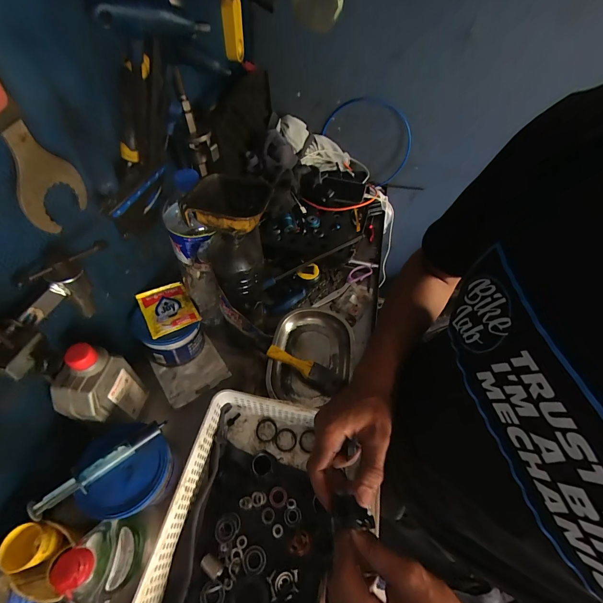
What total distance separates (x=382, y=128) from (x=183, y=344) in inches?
28.96

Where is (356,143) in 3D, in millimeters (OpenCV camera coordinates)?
(155, -443, 837)

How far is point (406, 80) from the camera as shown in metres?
0.685

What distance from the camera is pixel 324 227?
72.8cm

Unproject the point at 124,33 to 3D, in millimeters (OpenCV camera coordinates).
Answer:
(-153, -232, 258)

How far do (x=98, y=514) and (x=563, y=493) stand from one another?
44.0 centimetres

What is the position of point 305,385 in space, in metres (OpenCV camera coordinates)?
(0.007, 0.155, 0.550)

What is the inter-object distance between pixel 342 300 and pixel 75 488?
51.9 centimetres

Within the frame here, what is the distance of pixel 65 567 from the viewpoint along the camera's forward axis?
27.0 centimetres

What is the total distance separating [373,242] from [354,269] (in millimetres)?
139

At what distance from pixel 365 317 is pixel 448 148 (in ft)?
1.922

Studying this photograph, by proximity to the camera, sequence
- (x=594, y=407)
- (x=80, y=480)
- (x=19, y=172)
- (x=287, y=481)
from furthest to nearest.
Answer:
1. (x=287, y=481)
2. (x=80, y=480)
3. (x=19, y=172)
4. (x=594, y=407)

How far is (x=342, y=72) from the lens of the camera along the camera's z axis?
76.8 centimetres

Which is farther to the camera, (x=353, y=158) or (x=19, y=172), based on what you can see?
(x=353, y=158)

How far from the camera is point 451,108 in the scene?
2.515 feet

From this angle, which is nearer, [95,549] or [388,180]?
[95,549]

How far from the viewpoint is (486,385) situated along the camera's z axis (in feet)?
0.763

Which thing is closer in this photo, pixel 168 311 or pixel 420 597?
pixel 420 597

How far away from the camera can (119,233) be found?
1.408 ft

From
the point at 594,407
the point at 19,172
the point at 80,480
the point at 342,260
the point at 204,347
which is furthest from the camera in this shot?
the point at 342,260

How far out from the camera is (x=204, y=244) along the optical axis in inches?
16.72

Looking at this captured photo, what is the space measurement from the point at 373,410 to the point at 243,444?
0.825 feet

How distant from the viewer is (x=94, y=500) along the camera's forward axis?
0.344 meters
